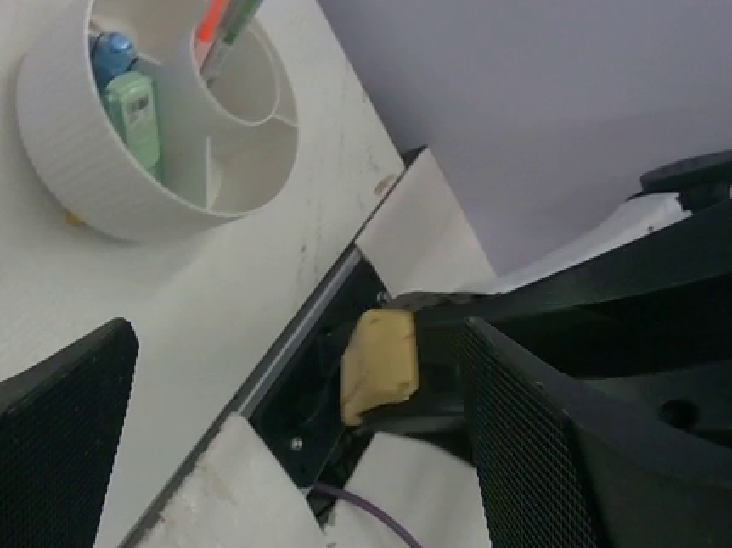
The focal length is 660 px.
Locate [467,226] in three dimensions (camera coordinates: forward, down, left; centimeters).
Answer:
(76.0, -5.4, -11.5)

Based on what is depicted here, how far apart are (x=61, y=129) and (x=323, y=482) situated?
319 mm

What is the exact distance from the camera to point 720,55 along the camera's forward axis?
0.569 m

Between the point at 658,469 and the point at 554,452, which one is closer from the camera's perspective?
the point at 658,469

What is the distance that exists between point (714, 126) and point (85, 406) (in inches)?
24.51

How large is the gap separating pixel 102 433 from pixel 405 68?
1.992 feet

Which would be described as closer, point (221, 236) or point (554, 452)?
point (554, 452)

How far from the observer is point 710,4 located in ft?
1.803

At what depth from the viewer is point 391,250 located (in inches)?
24.87

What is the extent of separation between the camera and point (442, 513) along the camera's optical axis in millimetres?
613

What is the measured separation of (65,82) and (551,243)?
1.817 feet

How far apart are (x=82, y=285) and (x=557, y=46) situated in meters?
0.469

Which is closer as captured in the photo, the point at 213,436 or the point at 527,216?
the point at 213,436

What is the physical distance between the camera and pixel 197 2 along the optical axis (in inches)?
14.93

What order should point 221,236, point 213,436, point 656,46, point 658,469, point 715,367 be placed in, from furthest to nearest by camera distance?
point 656,46, point 221,236, point 213,436, point 715,367, point 658,469

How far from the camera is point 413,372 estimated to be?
170 millimetres

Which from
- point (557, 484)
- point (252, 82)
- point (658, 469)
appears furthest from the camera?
point (252, 82)

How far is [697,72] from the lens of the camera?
0.584 m

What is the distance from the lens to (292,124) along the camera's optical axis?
0.408 meters

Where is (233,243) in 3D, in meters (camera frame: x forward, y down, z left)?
(0.477, -0.022, 0.097)

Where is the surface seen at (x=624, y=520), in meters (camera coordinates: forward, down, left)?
(0.077, 0.028, -0.029)

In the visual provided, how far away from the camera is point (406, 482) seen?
581 millimetres

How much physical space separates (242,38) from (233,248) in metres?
0.165
